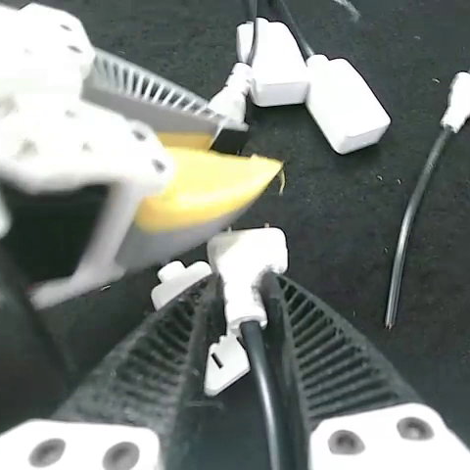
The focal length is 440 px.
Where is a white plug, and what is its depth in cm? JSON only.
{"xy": [347, 112], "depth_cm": 23.2}
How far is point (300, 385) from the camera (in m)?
0.088
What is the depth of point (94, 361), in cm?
18.4
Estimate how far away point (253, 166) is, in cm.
14.2
